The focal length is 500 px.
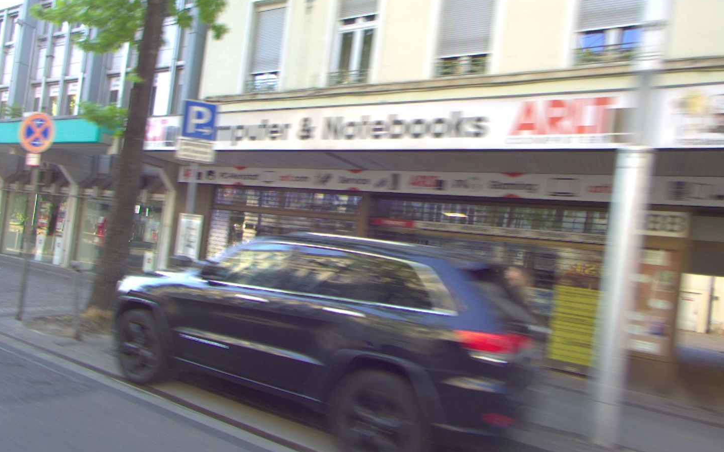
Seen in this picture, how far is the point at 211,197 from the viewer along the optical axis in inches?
496

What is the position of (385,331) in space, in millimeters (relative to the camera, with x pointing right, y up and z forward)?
(179, -785, 3772)

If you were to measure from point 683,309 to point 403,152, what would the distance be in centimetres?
477

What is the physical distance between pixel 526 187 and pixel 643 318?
107 inches

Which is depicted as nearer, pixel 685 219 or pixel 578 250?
pixel 685 219

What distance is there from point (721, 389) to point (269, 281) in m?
8.93

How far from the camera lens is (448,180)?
9.42 metres

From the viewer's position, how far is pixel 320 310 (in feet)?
13.2

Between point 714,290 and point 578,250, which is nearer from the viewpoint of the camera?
point 578,250

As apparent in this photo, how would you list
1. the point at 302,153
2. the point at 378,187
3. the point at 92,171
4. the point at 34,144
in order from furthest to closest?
the point at 92,171, the point at 378,187, the point at 302,153, the point at 34,144

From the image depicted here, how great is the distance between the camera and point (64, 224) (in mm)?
15765

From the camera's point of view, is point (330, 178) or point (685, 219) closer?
point (685, 219)

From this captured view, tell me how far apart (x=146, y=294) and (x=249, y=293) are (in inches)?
53.7

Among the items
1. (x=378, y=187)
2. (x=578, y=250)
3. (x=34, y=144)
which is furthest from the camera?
(x=378, y=187)

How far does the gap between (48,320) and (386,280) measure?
6333mm

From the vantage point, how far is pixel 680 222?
24.6 ft

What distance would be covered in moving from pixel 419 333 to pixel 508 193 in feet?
18.9

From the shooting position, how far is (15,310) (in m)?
8.09

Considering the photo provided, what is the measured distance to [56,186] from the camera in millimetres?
16464

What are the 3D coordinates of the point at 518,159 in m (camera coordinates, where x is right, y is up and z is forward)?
(2.39, 0.97, 7.76)

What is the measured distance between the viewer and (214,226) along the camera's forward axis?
41.9 feet

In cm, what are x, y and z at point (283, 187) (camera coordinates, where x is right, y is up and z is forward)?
(-179, 84, 1139)

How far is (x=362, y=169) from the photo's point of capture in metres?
10.4
